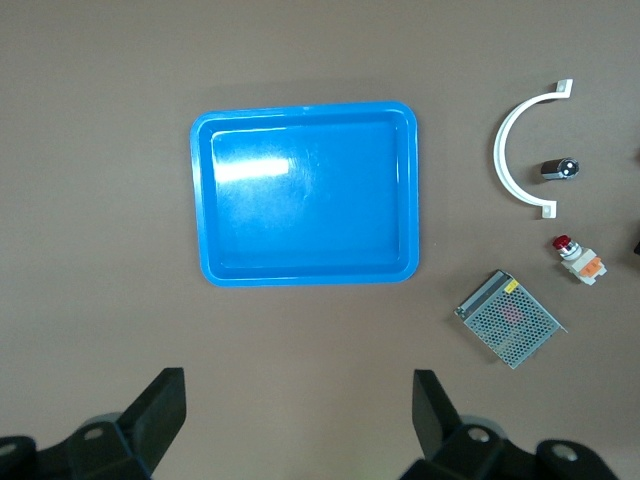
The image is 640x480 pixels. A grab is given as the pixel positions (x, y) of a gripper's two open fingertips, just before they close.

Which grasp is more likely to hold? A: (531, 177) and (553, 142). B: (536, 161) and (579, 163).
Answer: B

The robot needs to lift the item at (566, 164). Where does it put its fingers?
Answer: [[556, 152], [556, 186]]

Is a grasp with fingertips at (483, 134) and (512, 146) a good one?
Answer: Yes

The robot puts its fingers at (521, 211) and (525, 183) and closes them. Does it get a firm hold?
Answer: Yes

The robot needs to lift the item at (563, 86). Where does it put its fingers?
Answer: [[485, 149], [506, 150]]

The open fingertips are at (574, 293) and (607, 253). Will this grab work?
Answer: Yes

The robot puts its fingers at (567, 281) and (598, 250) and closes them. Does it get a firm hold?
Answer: Yes

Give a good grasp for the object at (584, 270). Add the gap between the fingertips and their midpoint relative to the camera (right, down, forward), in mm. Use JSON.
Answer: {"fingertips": [[559, 272], [589, 243]], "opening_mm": 61, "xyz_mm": [387, 21, 593]}

